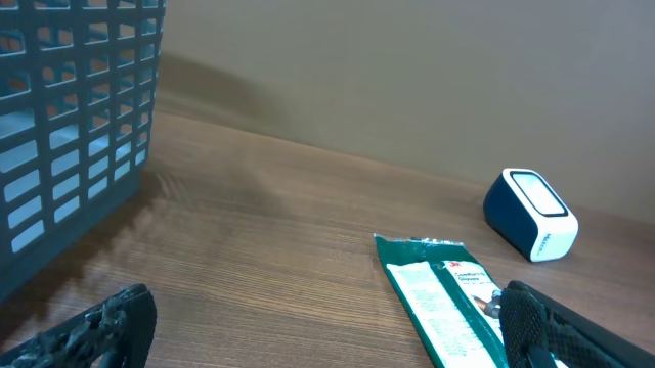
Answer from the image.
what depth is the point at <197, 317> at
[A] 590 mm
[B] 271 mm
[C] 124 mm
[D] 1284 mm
[B]
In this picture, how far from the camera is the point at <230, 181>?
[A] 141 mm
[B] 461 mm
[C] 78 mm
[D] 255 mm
[B]
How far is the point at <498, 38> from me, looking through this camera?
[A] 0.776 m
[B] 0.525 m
[B]
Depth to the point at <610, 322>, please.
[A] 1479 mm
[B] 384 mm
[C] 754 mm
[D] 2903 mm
[B]
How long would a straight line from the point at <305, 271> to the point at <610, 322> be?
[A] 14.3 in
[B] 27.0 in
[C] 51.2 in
[A]
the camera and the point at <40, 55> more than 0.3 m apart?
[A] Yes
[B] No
[B]
